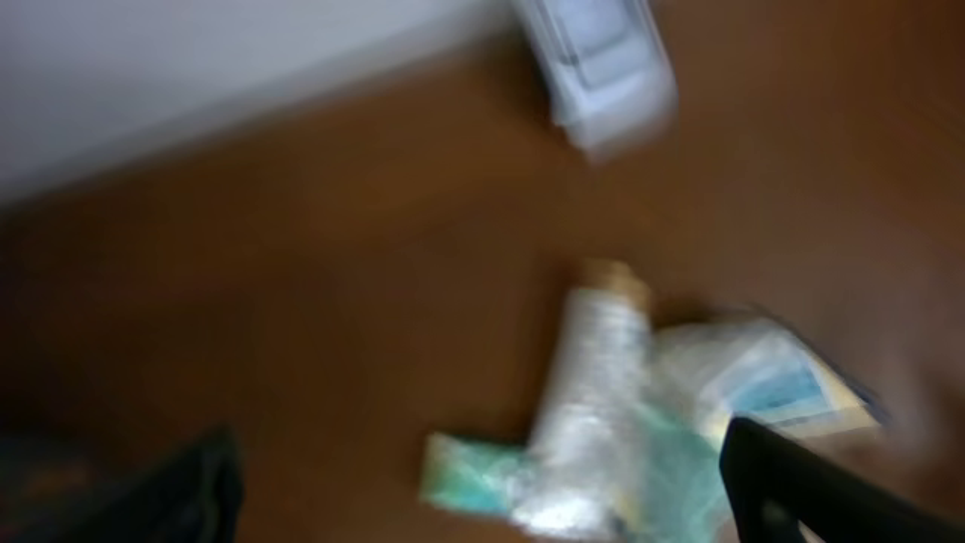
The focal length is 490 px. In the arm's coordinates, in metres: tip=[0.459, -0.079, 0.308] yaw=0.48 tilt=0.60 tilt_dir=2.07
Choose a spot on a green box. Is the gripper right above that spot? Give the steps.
Green box: pixel (471, 471)
Going straight down, the gripper lands at: (487, 366)
Offset right in the picture: about -0.013 m
Offset up in the picture: about -0.083 m
Picture right, in the arm's axes = (cos(yaw), sin(yaw)) = (cos(0.48), sin(0.48)) = (0.887, 0.462)
Picture up, in the arm's axes = (-sin(yaw), cos(yaw)) = (-0.462, 0.887)
Move = offset right * picture right + offset up * picture up = -0.013 * (0.887, 0.462) + (-0.083) * (-0.462, 0.887) = (0.027, -0.080) m
Target = tip + move = (0.459, -0.079) + (0.027, -0.080) = (0.486, -0.159) m
Length of the move = sqrt(0.027^2 + (-0.080)^2) = 0.084 m
Lined up (within 0.02 m)? 0.084 >= 0.02, so no
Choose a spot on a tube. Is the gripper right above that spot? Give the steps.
Tube: pixel (596, 383)
Going straight down, the gripper lands at: (487, 366)
Offset right in the picture: about 0.085 m
Offset up in the picture: about -0.010 m
Picture right, in the arm's axes = (cos(yaw), sin(yaw)) = (cos(0.48), sin(0.48)) = (0.887, 0.462)
Picture up, in the arm's axes = (-sin(yaw), cos(yaw)) = (-0.462, 0.887)
Move = offset right * picture right + offset up * picture up = 0.085 * (0.887, 0.462) + (-0.010) * (-0.462, 0.887) = (0.080, 0.030) m
Target = tip + move = (0.459, -0.079) + (0.080, 0.030) = (0.539, -0.049) m
Length of the move = sqrt(0.080^2 + 0.030^2) = 0.085 m
Lined up (within 0.02 m)? 0.085 >= 0.02, so no
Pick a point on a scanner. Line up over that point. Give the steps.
Scanner: pixel (603, 68)
Going straight down, the gripper lands at: (487, 366)
Offset right in the picture: about 0.091 m
Offset up in the picture: about 0.238 m
Picture right, in the arm's axes = (cos(yaw), sin(yaw)) = (cos(0.48), sin(0.48)) = (0.887, 0.462)
Picture up, in the arm's axes = (-sin(yaw), cos(yaw)) = (-0.462, 0.887)
Move = offset right * picture right + offset up * picture up = 0.091 * (0.887, 0.462) + 0.238 * (-0.462, 0.887) = (-0.029, 0.253) m
Target = tip + move = (0.459, -0.079) + (-0.029, 0.253) = (0.430, 0.174) m
Length of the move = sqrt((-0.029)^2 + 0.253^2) = 0.255 m
Lined up already (within 0.02 m)? 0.255 >= 0.02, so no
